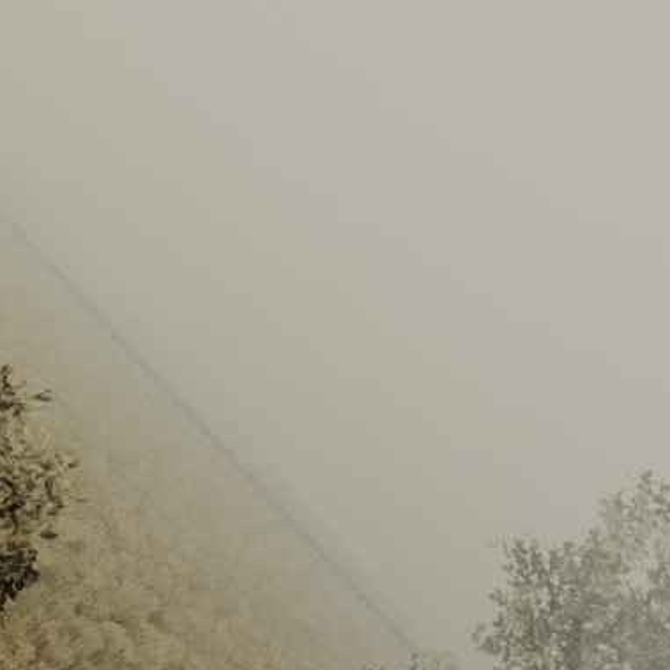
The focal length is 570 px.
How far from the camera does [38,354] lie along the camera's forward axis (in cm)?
1853

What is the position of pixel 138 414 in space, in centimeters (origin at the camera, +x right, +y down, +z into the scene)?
(-782, 333, 2289)

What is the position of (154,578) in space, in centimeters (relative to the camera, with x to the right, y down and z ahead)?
(-396, 542, 1216)

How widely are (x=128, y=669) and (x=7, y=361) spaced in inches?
359

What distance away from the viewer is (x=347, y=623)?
2532 centimetres

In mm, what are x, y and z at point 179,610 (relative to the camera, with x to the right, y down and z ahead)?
(-3372, 6034, 11902)

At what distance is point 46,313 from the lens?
74.1 feet

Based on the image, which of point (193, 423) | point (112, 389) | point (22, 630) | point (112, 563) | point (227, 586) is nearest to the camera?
point (22, 630)

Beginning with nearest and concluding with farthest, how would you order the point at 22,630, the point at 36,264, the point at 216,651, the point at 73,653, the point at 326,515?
the point at 22,630, the point at 73,653, the point at 216,651, the point at 36,264, the point at 326,515

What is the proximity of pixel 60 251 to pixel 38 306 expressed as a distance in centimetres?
2033

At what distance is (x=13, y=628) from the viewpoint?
7.69 m

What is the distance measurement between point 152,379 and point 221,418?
14929mm

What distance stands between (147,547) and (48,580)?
12.8 ft

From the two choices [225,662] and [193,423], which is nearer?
[225,662]

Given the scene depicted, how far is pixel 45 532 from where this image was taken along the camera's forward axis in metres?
4.86

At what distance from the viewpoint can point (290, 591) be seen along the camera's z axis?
2101 centimetres

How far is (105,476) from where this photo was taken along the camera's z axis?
13870 mm

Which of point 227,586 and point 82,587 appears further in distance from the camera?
point 227,586

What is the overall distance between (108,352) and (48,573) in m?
19.1

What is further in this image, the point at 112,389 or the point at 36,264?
the point at 36,264
